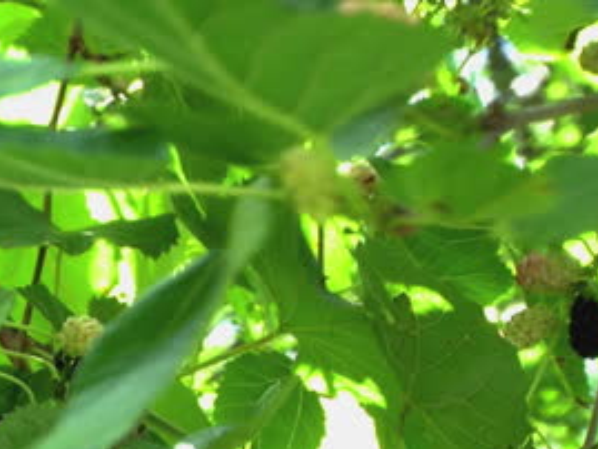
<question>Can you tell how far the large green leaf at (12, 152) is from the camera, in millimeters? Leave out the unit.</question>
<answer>457</answer>
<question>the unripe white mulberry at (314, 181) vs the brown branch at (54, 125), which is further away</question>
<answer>brown branch</answer>
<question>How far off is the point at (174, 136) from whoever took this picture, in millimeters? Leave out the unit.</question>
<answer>492</answer>
